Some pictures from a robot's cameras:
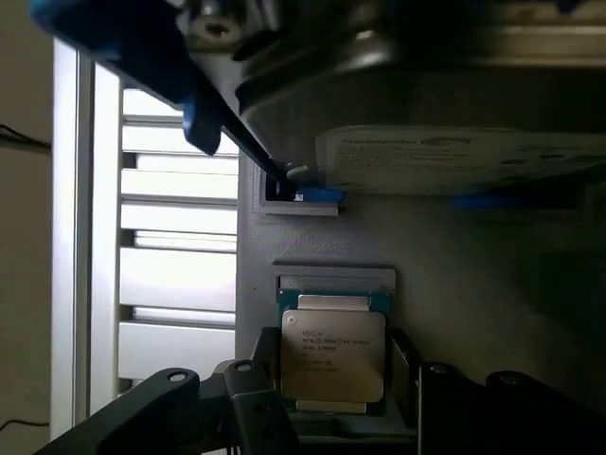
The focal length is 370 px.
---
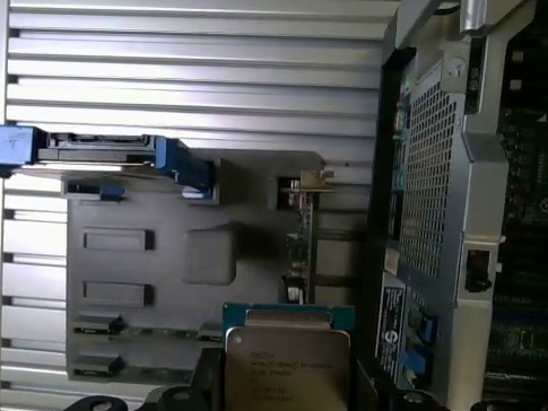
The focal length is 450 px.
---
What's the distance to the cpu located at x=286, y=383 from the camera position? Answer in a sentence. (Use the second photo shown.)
Looking through the camera, the cpu located at x=286, y=383 is about 13.2 centimeters away.
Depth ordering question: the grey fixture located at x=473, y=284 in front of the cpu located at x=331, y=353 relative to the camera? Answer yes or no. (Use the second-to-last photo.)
no
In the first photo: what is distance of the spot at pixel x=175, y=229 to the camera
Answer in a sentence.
The camera's distance to the spot at pixel x=175, y=229 comes out to 18.8 centimeters.
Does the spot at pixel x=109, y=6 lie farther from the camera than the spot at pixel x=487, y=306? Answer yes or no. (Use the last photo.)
yes
